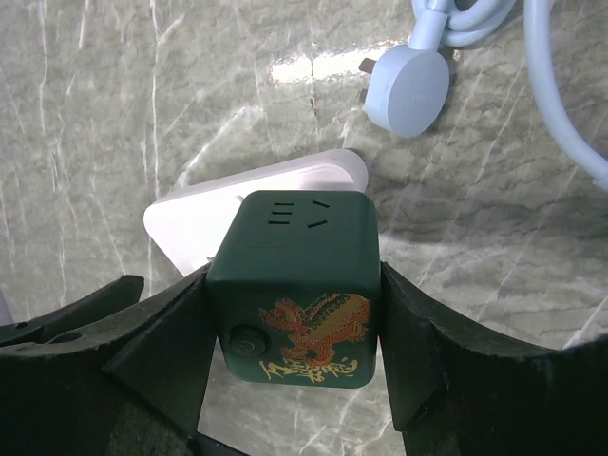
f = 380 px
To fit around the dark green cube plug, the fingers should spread 5.4 cm.
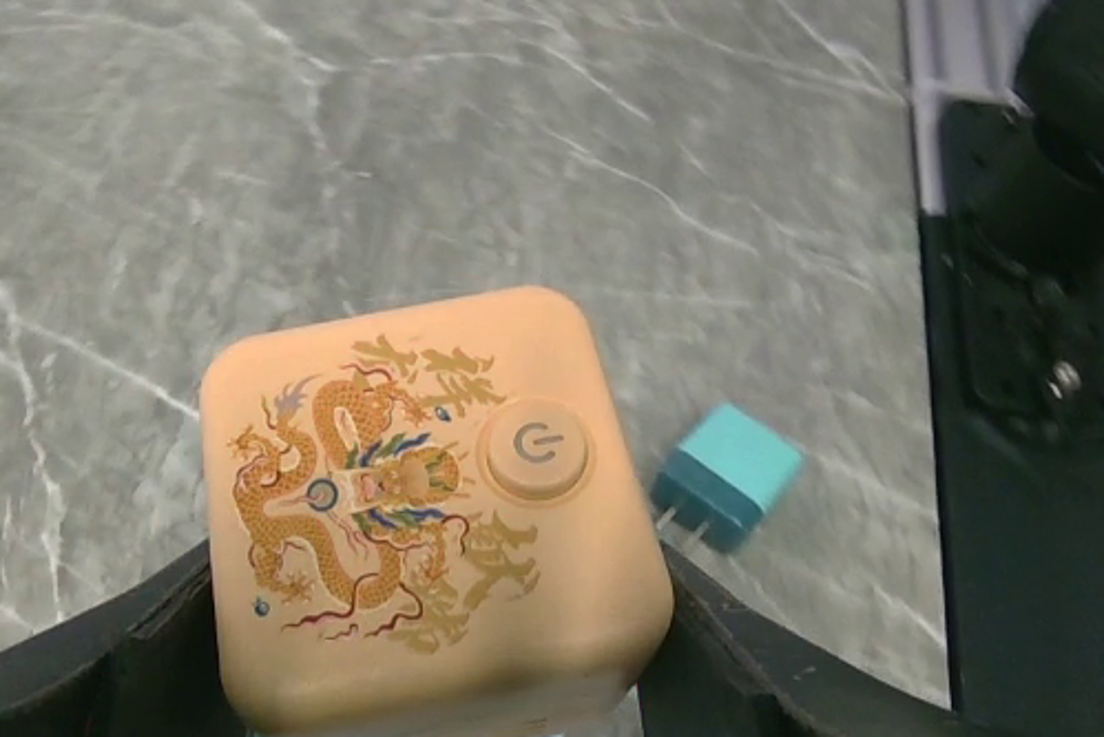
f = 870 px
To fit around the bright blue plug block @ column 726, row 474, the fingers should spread 4.1 cm.
